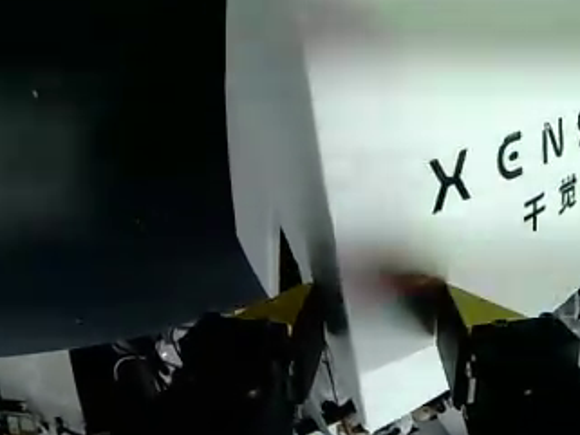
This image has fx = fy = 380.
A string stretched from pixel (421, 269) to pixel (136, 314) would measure 7.2 inches.
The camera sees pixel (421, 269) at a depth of 4.4 inches.
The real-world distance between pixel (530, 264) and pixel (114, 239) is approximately 7.3 inches.
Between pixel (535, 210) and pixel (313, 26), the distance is 4.6 inches.
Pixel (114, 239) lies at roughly 6.6 inches from the camera.
